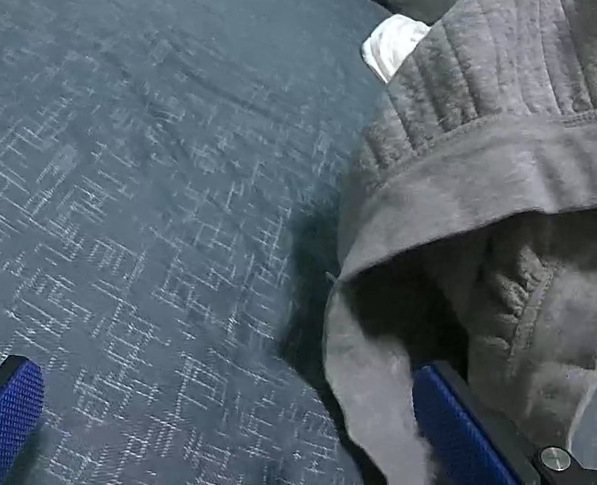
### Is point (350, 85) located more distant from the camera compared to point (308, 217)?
yes

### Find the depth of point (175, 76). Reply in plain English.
Seen from the camera, point (175, 76) lies at a depth of 29.3 cm.

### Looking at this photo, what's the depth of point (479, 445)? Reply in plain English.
From the look of it, point (479, 445) is 7.6 cm from the camera.

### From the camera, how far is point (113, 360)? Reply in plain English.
Seen from the camera, point (113, 360) lies at a depth of 16.6 cm.

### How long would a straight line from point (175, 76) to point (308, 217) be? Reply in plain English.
A string stretched from point (175, 76) to point (308, 217) would measure 13.5 cm.

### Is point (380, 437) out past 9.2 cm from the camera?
yes

